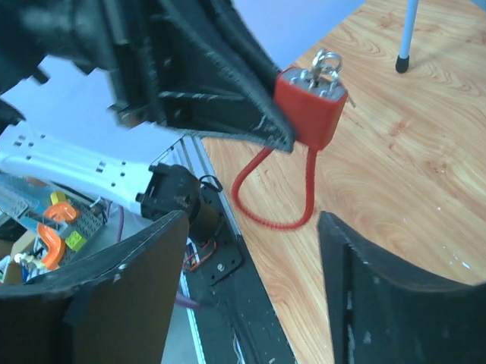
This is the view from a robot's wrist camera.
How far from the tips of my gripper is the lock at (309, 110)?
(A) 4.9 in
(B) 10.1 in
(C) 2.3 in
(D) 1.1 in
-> C
